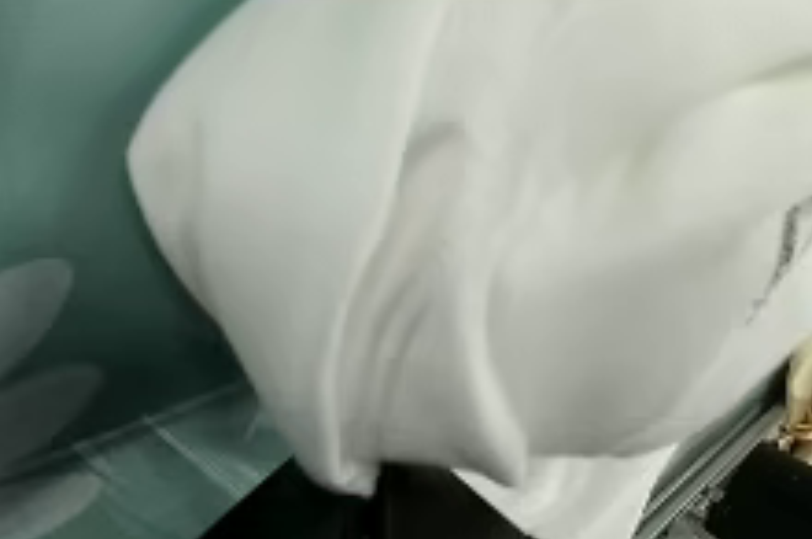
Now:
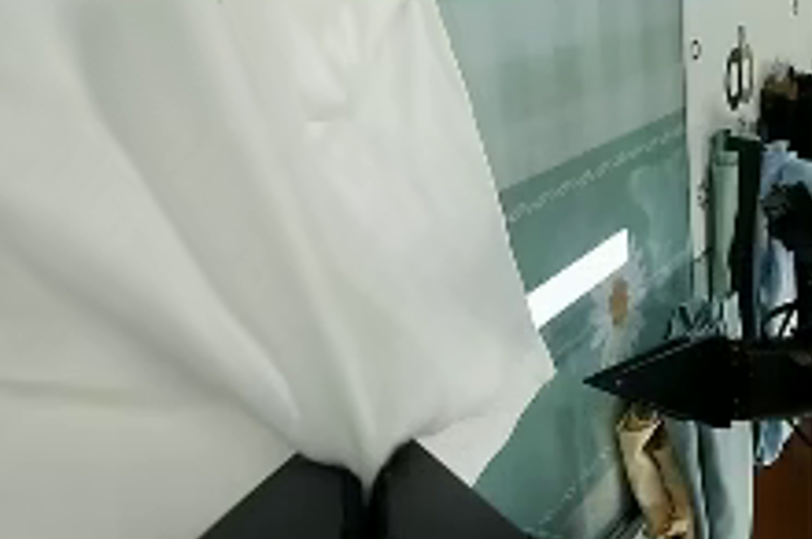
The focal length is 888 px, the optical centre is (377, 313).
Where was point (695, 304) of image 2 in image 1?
out of view
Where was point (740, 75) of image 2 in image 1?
out of view
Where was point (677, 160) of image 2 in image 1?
out of view
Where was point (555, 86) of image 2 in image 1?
out of view
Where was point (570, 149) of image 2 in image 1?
out of view
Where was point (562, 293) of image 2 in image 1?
out of view
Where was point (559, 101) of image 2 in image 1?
out of view
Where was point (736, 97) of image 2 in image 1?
out of view
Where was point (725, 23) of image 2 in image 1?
out of view
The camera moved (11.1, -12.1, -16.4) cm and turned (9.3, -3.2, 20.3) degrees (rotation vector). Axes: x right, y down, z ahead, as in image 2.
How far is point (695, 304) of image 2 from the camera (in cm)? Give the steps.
In image 1: out of view, so can't triangulate
Depth by eye ≈ 84.9 cm
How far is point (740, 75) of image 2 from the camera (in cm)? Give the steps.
In image 1: out of view, so can't triangulate
Depth by eye ≈ 94.2 cm
